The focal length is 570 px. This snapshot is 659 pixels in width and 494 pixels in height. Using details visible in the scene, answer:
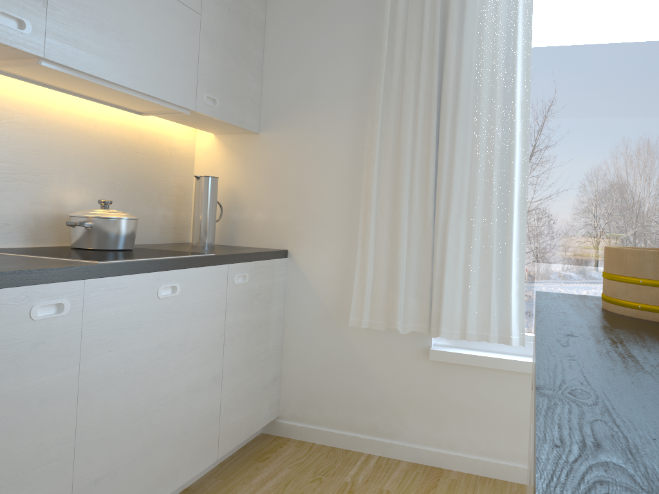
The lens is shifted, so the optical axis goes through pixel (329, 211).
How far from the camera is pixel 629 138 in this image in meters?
2.49

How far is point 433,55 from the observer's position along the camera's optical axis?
263 cm

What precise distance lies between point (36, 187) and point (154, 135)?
2.46 feet

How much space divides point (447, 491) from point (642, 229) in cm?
140

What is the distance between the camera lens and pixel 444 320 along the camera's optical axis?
2.50 metres

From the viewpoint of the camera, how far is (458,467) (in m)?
2.60

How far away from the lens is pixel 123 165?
2.60 meters

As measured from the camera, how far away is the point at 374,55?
8.99ft

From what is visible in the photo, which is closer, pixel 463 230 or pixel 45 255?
pixel 45 255

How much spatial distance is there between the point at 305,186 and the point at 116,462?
155 cm

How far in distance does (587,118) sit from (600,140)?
0.37 ft

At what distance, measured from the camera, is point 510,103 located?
2.52 metres

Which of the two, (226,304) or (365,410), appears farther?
(365,410)

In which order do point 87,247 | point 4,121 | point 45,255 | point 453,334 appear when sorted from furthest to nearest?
point 453,334 > point 87,247 > point 4,121 > point 45,255

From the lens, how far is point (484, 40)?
8.33 ft

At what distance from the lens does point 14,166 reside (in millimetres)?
2061

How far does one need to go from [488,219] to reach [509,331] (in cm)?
49

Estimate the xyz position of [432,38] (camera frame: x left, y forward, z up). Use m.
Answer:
(-0.48, 2.64, 0.80)

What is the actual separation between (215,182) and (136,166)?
1.28 ft

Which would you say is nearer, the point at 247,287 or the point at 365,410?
the point at 247,287

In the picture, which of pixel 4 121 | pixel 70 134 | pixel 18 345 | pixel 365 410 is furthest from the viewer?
pixel 365 410

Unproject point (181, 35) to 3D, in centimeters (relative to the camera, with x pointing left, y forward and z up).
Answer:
(61, 232, 72)

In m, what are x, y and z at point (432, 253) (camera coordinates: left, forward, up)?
(-0.47, 2.60, -0.19)
